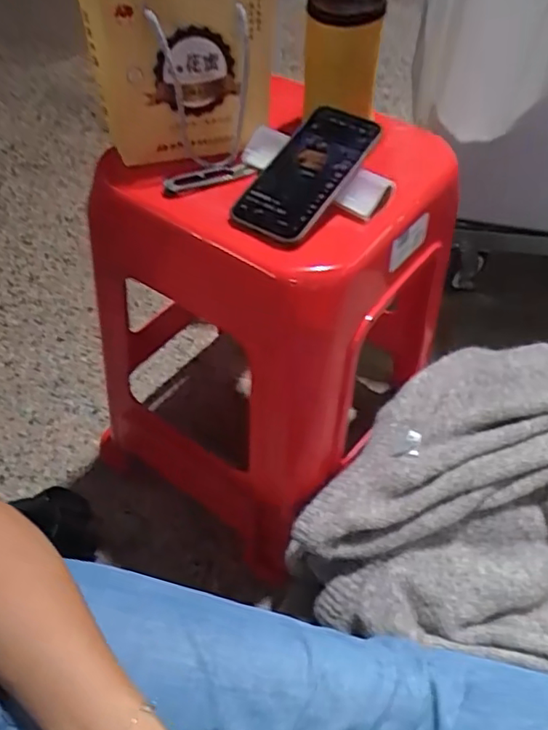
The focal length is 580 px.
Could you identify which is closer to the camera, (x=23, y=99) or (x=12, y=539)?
(x=12, y=539)

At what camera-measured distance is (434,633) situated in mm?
622

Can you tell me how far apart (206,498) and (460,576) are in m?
0.324

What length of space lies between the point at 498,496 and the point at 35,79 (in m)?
1.453

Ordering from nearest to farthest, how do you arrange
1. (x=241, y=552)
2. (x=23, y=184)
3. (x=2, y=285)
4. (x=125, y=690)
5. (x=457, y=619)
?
(x=125, y=690) → (x=457, y=619) → (x=241, y=552) → (x=2, y=285) → (x=23, y=184)

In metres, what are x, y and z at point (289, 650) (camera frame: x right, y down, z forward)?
(0.014, 0.249, 0.481)

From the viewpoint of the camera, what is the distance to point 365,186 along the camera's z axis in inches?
20.99

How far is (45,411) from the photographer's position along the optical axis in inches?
37.32

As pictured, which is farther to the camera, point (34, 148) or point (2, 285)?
point (34, 148)

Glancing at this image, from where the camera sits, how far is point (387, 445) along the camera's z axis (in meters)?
0.693

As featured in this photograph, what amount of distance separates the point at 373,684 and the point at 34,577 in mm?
308

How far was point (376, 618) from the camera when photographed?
631 millimetres

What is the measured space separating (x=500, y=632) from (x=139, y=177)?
61.3 centimetres

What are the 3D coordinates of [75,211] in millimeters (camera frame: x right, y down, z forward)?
(-424, -322, 1264)

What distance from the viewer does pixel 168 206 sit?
1.761 feet

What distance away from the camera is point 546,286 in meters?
1.068

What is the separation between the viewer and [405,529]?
0.632 metres

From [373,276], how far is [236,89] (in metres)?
0.208

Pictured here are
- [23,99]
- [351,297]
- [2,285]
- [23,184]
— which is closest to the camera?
[351,297]

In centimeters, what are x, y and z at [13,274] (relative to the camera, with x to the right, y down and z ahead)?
(-50.5, -17.2, 113.8)

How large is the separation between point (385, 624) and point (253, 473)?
0.228 m

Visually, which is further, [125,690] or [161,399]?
[161,399]

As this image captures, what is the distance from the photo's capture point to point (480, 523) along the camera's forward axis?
0.653m
